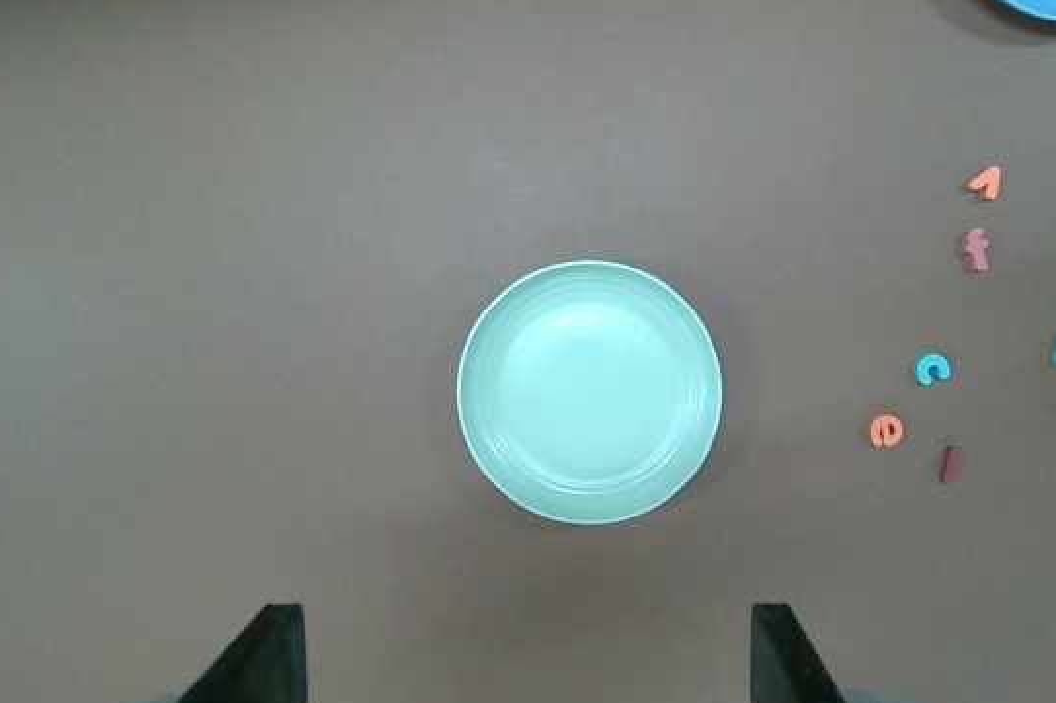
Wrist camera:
### Judging by the image, how wide do you think the green plate is? Measure in mm. Digits only.
197

